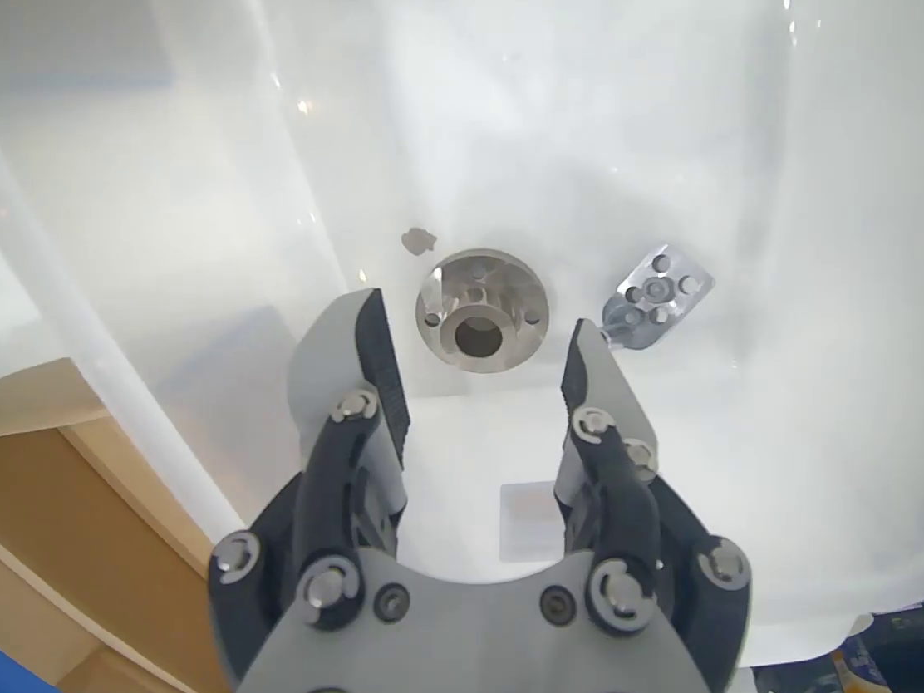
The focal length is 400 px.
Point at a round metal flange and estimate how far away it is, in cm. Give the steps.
Position in the image: (482, 312)
Opposite edges: (415, 311), (548, 311)
Size in pixels = 548 - 415 = 133 px
Real size ≈ 5.1 cm
Depth = focal length * real size / size in pixels = 400 * 5.1 / 133 = 15.3 cm
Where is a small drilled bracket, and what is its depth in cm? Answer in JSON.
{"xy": [656, 297], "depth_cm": 15.4}
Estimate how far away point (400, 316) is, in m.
0.17
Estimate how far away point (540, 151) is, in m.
0.13
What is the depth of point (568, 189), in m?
0.14
